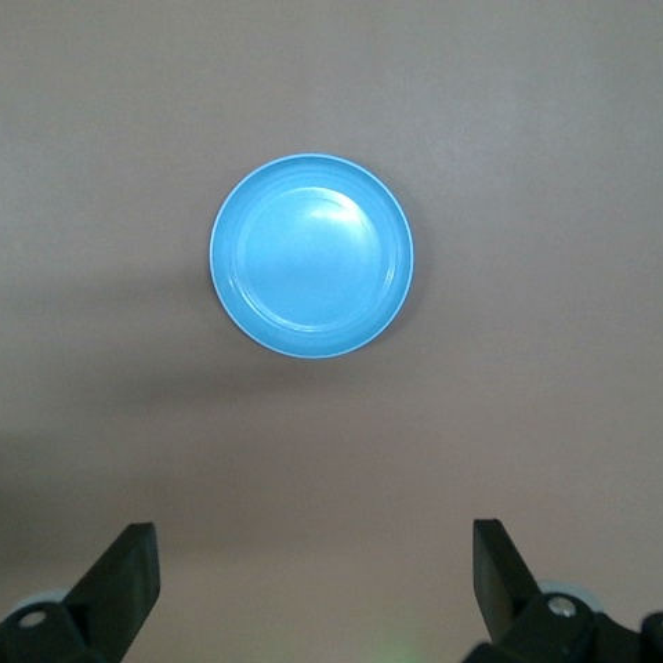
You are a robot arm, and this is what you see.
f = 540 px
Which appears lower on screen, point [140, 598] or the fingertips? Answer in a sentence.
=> In the 2D image, point [140, 598] appears lower than the fingertips.
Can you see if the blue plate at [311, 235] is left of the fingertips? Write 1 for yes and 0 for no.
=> 1
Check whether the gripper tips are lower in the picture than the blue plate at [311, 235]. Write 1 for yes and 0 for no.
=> 1.
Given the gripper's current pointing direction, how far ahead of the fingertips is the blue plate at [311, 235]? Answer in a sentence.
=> Looking down the gripper's axis, the fingertips are behind the blue plate at [311, 235] by 38.2 cm.
